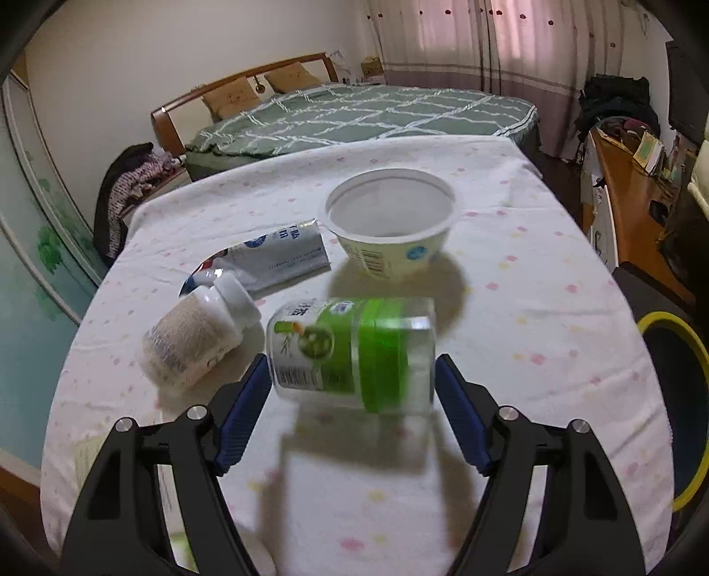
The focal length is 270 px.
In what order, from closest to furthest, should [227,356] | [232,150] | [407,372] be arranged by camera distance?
[407,372]
[227,356]
[232,150]

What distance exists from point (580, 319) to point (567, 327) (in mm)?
16

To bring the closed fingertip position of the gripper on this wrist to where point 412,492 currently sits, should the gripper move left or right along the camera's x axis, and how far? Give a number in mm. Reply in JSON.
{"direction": "right", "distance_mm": 28}

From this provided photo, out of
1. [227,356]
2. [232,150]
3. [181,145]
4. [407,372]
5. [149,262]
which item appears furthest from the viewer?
[181,145]

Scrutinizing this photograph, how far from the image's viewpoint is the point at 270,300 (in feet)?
0.65

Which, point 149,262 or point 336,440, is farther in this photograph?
point 149,262

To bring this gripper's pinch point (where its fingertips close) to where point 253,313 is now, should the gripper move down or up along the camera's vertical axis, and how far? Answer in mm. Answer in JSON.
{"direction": "up", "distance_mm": 21}

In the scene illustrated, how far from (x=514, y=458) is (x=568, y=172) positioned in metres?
2.72

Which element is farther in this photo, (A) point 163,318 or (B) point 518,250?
(B) point 518,250

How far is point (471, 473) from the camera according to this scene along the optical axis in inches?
4.00

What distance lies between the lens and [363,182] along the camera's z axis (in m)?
0.20

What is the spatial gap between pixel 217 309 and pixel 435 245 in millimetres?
135

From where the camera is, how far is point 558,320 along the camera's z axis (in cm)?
14.4

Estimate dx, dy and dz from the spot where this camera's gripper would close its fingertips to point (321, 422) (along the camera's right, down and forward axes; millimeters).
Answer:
(-17, 36, 5)

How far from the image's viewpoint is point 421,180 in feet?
0.62

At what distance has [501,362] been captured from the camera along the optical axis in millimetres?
137

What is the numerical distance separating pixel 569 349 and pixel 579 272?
7.8 centimetres

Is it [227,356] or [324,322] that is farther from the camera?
[227,356]

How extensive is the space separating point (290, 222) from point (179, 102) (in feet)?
7.41

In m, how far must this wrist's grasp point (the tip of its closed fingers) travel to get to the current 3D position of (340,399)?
0.03

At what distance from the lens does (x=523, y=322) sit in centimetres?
15.0

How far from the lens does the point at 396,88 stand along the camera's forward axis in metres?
1.81

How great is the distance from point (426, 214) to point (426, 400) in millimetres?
136

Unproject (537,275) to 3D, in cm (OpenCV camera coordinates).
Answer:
(14.1, -1.1, 17.1)

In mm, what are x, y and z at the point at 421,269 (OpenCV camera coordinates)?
(46, -13, 176)

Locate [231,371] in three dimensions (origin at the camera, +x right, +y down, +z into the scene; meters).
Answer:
(-0.079, 0.055, 0.162)

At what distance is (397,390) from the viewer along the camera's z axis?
0.324 ft
